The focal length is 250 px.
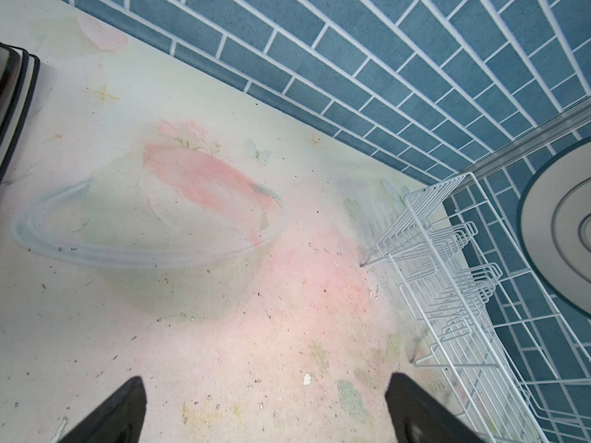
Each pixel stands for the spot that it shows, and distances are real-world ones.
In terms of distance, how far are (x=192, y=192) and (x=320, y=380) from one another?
0.808ft

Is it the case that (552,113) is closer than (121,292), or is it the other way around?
(121,292)

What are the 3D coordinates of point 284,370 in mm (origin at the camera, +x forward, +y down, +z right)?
(250, 146, -12)

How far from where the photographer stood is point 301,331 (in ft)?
0.93

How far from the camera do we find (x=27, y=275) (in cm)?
16.0

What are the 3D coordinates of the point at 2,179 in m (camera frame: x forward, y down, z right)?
(0.168, -0.031, -0.226)

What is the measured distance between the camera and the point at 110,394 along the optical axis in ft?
0.52

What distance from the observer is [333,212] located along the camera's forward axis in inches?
16.60

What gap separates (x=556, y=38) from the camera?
1.583ft

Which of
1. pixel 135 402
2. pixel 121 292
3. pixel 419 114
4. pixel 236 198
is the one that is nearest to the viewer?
pixel 135 402

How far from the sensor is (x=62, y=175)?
0.20 metres

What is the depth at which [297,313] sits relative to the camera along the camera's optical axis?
0.29 metres

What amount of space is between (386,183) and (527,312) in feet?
1.34

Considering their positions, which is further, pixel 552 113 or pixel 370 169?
pixel 552 113

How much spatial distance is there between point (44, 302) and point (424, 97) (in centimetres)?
63.1

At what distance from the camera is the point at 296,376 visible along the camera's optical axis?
0.838ft

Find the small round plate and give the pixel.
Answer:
(573, 246)

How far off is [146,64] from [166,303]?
0.29 meters
